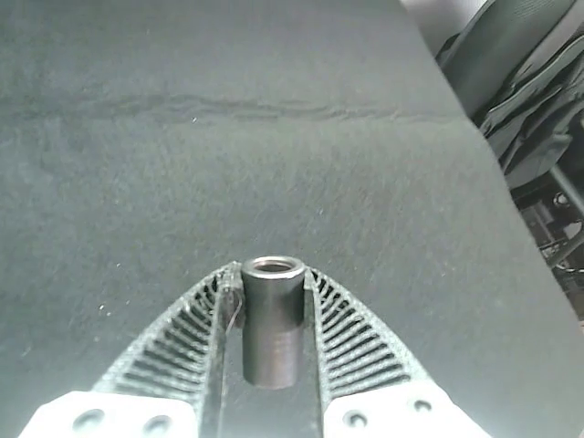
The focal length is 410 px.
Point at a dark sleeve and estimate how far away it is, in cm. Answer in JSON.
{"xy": [272, 319], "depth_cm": 12.5}
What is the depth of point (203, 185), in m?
0.229
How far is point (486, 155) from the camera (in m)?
0.427
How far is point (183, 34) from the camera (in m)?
0.270
